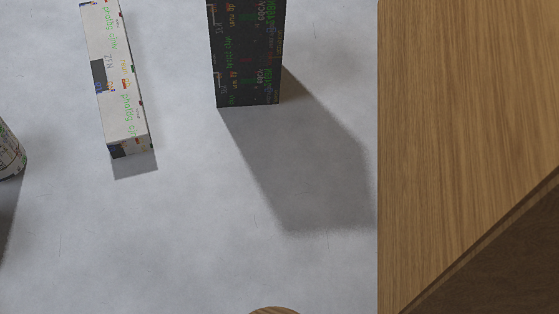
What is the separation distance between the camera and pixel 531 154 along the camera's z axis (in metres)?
0.264

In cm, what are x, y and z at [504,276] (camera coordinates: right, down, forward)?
(13.8, 7.3, 36.6)

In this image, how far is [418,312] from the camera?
0.472 metres

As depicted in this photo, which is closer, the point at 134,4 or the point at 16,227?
the point at 16,227

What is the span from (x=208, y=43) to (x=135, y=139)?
16.7 centimetres

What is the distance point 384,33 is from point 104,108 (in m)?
0.325

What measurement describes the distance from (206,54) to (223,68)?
0.111 m

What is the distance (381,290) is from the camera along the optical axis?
57.7cm

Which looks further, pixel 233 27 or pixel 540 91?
pixel 233 27

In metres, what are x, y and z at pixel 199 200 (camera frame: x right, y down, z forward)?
(-0.085, 0.047, 0.632)

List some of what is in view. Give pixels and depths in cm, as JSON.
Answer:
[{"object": "box", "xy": [115, 79], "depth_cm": 65.1}]

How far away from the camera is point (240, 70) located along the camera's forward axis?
61.9 cm

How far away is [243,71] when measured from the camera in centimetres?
62.2

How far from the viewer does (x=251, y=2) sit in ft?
1.730

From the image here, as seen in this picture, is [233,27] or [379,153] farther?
[379,153]

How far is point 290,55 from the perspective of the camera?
0.720 m

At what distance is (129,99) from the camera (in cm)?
64.0

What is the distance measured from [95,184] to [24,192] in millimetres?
74
